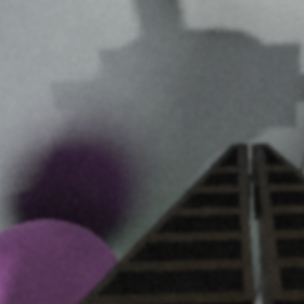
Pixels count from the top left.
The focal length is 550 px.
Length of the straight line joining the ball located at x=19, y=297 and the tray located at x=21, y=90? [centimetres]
7.0 centimetres

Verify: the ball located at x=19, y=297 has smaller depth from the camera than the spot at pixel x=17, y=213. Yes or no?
yes

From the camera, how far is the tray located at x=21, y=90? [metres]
0.203 metres

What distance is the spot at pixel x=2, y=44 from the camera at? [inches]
7.5 inches

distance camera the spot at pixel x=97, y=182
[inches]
9.0 inches

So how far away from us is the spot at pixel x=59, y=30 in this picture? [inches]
7.3 inches

